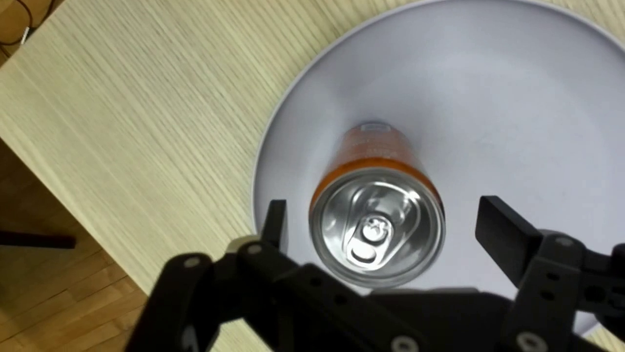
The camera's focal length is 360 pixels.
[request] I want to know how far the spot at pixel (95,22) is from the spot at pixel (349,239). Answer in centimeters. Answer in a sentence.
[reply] The spot at pixel (349,239) lies at a distance from the spot at pixel (95,22) of about 22.1 centimeters.
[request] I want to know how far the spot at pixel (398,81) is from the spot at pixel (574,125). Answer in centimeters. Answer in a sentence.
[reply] The spot at pixel (574,125) lies at a distance from the spot at pixel (398,81) of about 11.1 centimeters.
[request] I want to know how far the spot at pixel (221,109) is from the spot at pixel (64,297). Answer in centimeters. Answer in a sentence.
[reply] The spot at pixel (64,297) lies at a distance from the spot at pixel (221,109) of about 137.9 centimeters.
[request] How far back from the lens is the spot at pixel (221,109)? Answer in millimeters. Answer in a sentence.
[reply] In this image, the depth of the spot at pixel (221,109) is roughly 243 millimeters.
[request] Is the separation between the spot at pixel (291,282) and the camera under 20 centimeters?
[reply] Yes
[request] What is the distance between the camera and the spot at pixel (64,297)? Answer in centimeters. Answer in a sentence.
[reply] The range from the camera to the spot at pixel (64,297) is 124.6 centimeters.
